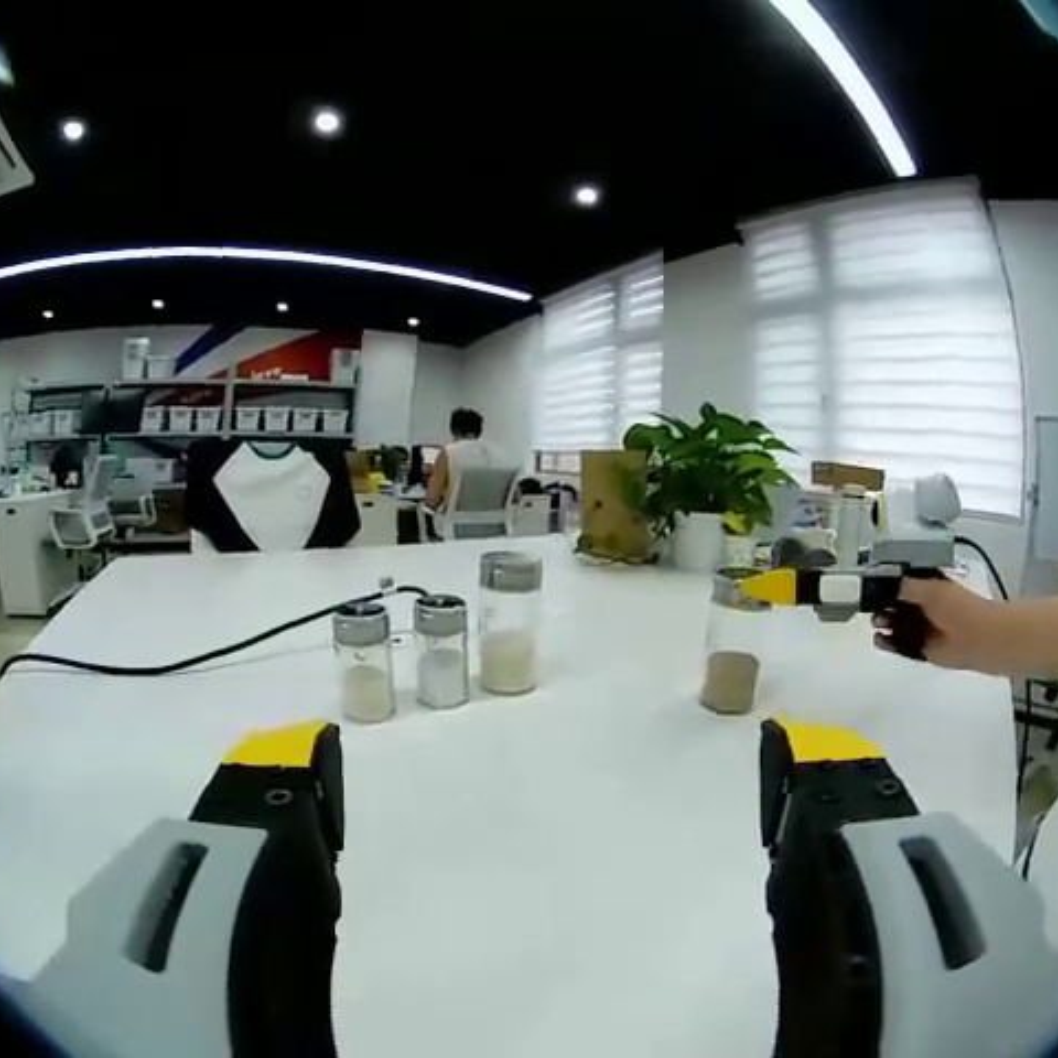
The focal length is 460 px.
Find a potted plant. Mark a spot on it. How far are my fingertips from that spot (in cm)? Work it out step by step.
Where the fingertips would meet: pixel (546, 701), depth ≈ 12.4 cm
Potted plant: pixel (713, 463), depth ≈ 88.1 cm
Forward = object depth − fingertip depth = 88.1 − 12.4 = 75.7 cm
Right of the fingertips ≈ 31.6 cm
Down from the fingertips ≈ -16.8 cm
Straight-line distance = √(forward² + right² + down²) = √(75.7² + 31.6² + (-16.8)²) = 83.7 cm
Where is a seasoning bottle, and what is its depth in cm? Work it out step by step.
Pixel: (508, 571)
Edges: (481, 622), (538, 622)
Size in pixels = 538 − 481 = 57 px
Actual size ≈ 4.9 cm
Distance from the camera = focal length × actual size / size in pixels = 460 × 4.9 / 57 = 39.5 cm
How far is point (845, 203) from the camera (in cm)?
182.0
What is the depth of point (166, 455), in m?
3.427
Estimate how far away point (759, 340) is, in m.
2.457
